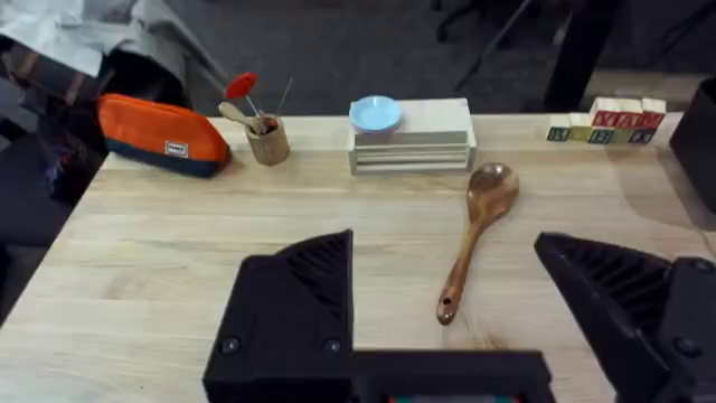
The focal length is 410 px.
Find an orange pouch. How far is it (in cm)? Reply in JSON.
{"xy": [157, 133], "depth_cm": 63.3}
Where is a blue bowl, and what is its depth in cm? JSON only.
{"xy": [375, 113], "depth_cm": 61.5}
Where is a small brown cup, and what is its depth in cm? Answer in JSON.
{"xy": [266, 141], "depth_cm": 62.8}
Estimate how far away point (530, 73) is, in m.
2.19
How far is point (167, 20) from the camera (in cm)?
116.2
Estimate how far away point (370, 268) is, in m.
0.53
